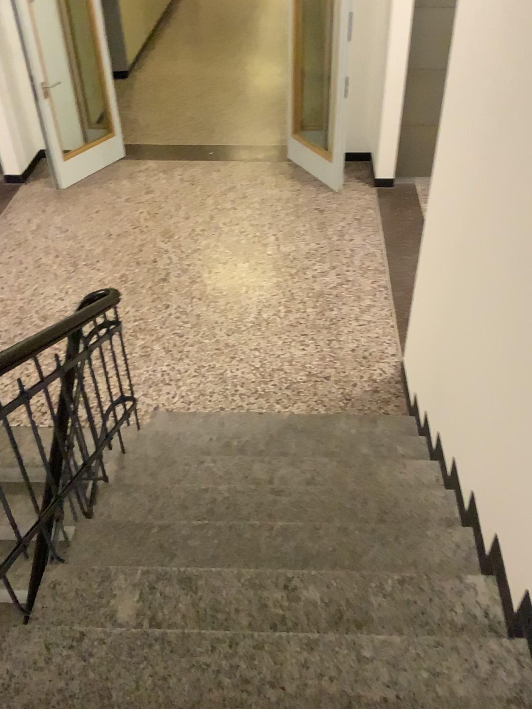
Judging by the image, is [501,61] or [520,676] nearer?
[520,676]

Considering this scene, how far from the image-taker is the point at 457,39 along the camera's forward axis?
2910 mm

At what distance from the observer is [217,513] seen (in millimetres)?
2888

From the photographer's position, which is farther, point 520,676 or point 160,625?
point 160,625

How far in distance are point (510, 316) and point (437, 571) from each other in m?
0.92

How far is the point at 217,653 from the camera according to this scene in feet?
6.63

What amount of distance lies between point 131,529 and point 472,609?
1.31m

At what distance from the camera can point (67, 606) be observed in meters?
2.26

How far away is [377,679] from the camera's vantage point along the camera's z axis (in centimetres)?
193

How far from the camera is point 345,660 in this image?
1.99 metres

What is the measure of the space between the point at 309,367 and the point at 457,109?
208cm

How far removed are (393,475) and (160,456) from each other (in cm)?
117

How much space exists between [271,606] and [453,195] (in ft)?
6.30

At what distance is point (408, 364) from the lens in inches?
159

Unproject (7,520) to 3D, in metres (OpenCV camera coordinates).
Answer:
(-0.86, 0.55, 2.29)

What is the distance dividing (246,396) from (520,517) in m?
2.49

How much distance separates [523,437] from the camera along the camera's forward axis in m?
2.07

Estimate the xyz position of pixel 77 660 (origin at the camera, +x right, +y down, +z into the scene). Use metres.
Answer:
(-0.55, 0.89, 2.01)

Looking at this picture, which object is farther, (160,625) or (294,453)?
(294,453)

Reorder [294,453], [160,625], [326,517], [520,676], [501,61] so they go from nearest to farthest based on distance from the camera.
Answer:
[520,676] → [160,625] → [501,61] → [326,517] → [294,453]

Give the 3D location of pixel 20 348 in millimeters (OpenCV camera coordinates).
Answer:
(-793, -20, 2203)

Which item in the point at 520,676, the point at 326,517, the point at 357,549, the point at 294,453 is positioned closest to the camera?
the point at 520,676

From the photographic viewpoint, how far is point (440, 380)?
334 centimetres
